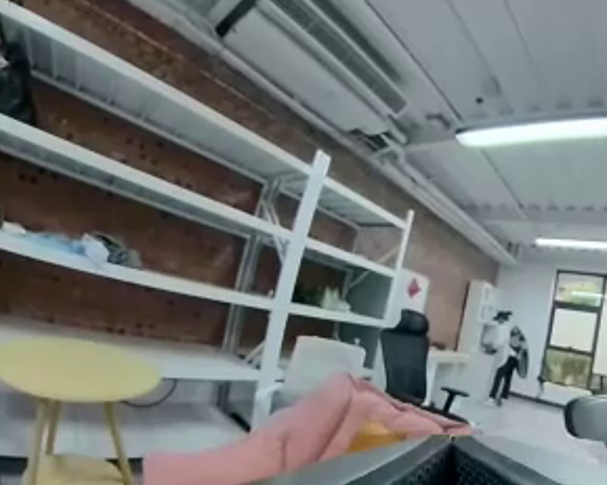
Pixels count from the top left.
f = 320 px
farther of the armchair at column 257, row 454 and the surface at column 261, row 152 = The surface at column 261, row 152
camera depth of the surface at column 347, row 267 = 3.0 metres
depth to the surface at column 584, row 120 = 1.4 metres
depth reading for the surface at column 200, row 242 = 2.4 metres
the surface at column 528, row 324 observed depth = 4.6 metres
